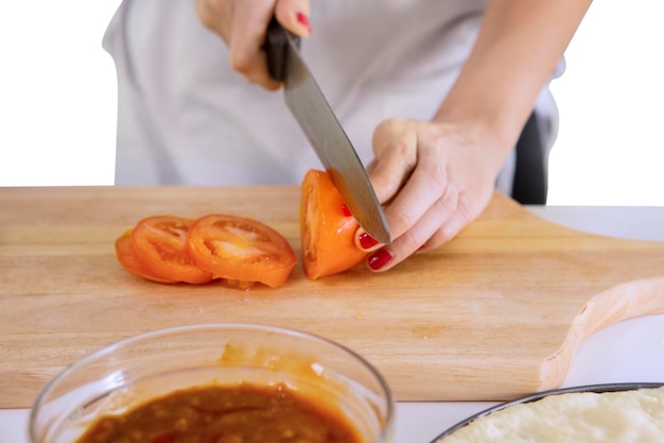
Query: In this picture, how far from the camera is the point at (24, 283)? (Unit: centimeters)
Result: 82.8 centimetres.
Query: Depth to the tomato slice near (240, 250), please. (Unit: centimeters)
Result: 83.3 centimetres.
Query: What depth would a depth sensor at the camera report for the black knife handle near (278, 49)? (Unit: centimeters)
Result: 91.6 centimetres.
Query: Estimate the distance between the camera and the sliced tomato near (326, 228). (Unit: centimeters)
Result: 82.6 centimetres.
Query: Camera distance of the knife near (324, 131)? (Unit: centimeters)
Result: 84.4 centimetres.
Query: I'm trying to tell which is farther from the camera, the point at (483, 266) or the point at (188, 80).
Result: The point at (188, 80).
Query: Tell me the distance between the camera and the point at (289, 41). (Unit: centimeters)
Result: 90.3 centimetres.
